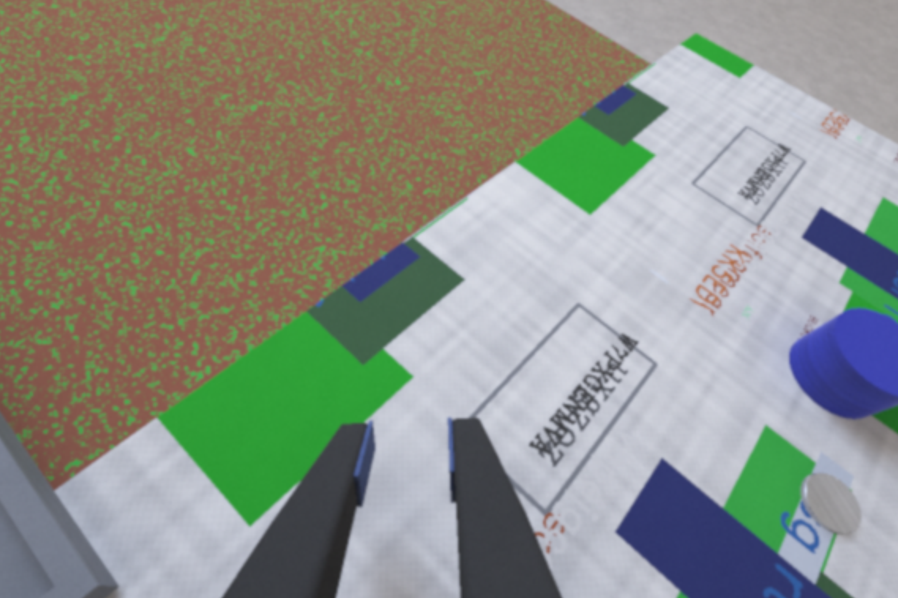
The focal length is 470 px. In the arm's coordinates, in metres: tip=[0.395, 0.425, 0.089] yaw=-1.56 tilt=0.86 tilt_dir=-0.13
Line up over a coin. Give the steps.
Coin: at (830, 504)
Where the gripper would land, going straight down: (403, 464)
Gap right in the picture ≈ 0.144 m
Gap up in the picture ≈ -0.016 m
Picture right, in the arm's axes = (cos(yaw), sin(yaw)) = (cos(-1.56), sin(-1.56)) = (0.011, -1.000)
Picture up, in the arm's axes = (-sin(yaw), cos(yaw)) = (1.000, 0.011)
Move = gap right * picture right + gap up * picture up = 0.144 * (0.011, -1.000) + (-0.016) * (1.000, 0.011) = (-0.014, -0.144) m
Goal = tip + move = (0.395, 0.425) + (-0.014, -0.144) = (0.381, 0.281) m
Distance to move = sqrt((-0.014)^2 + (-0.144)^2) = 0.145 m
Lined up to begin with (within 0.02 m)? 0.145 >= 0.02, so no
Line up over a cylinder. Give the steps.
Cylinder: at (860, 365)
Where the gripper would land, going straight down: (403, 464)
Gap right in the picture ≈ 0.158 m
Gap up in the picture ≈ 0.027 m
Picture right, in the arm's axes = (cos(yaw), sin(yaw)) = (cos(-1.56), sin(-1.56)) = (0.011, -1.000)
Picture up, in the arm's axes = (-sin(yaw), cos(yaw)) = (1.000, 0.011)
Move = gap right * picture right + gap up * picture up = 0.158 * (0.011, -1.000) + 0.027 * (1.000, 0.011) = (0.029, -0.158) m
Goal = tip + move = (0.395, 0.425) + (0.029, -0.158) = (0.424, 0.267) m
Distance to move = sqrt(0.029^2 + (-0.158)^2) = 0.161 m
Lined up to begin with (within 0.02 m)? 0.161 >= 0.02, so no
